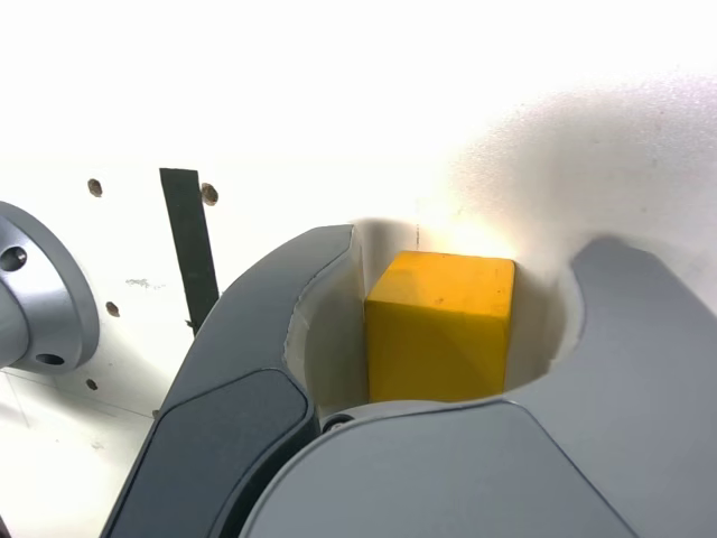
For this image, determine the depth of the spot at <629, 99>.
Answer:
11.8 centimeters.
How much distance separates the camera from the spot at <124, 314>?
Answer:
22.9 centimeters.
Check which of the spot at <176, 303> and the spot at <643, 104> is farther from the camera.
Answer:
The spot at <176, 303>.
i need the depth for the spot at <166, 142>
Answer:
17.7 centimeters.
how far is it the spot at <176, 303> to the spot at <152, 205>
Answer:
4.9 centimeters.
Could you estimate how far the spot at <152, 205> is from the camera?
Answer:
19.3 centimeters.
